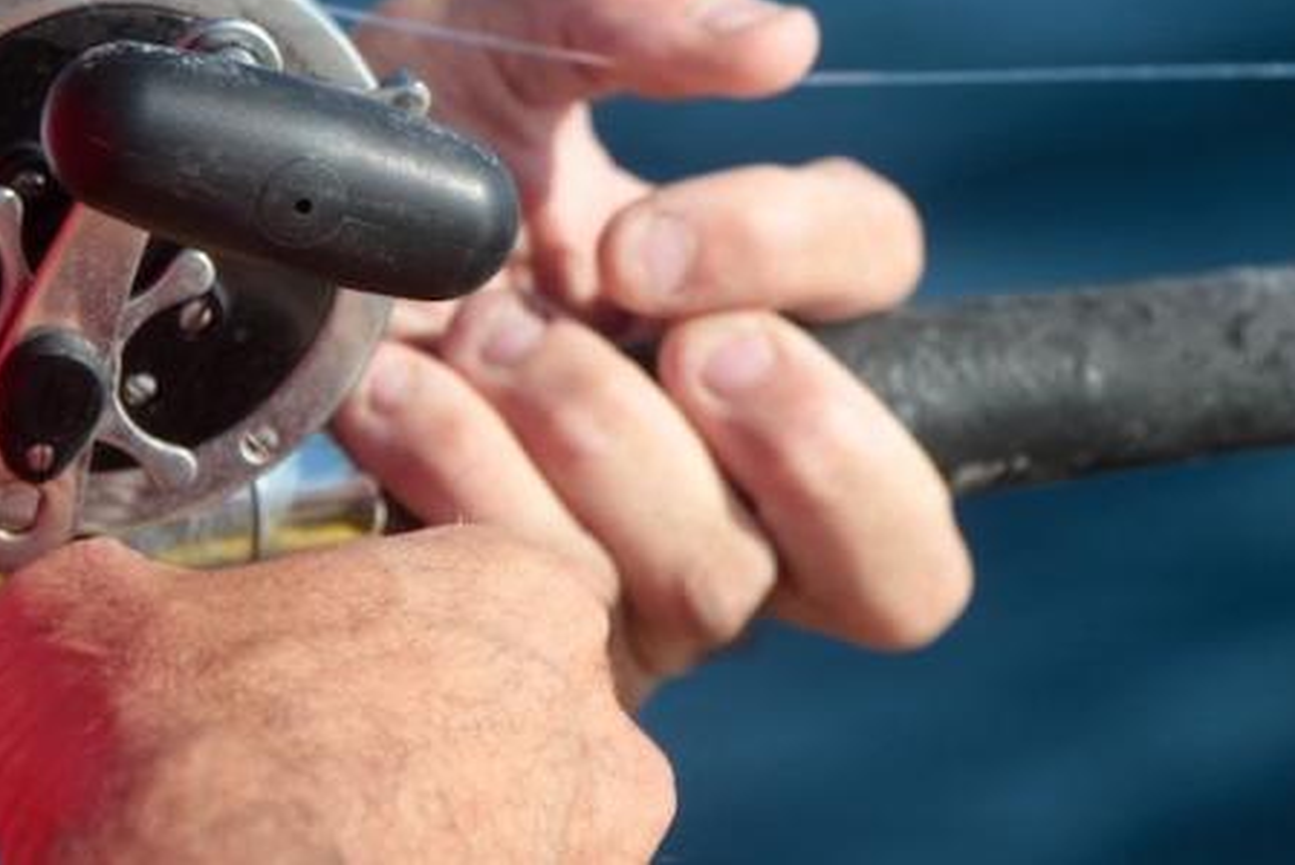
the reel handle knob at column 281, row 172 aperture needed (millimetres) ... 22
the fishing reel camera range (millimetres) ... 613
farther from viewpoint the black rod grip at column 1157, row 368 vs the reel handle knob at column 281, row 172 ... black rod grip
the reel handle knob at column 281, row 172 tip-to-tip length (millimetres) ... 62
